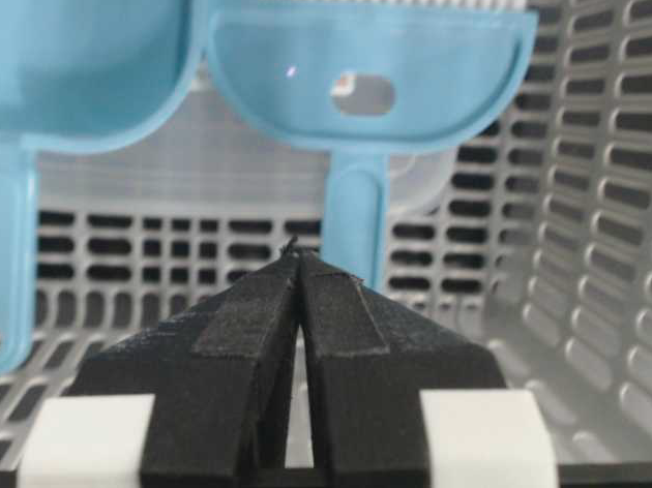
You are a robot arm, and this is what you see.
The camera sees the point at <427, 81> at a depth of 25.2 centimetres.
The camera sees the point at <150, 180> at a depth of 25.8 centimetres.
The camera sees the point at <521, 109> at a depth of 34.0 centimetres.
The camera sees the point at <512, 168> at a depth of 34.2 centimetres.
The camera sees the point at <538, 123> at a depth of 33.2 centimetres.
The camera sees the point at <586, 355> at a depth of 29.8 centimetres.
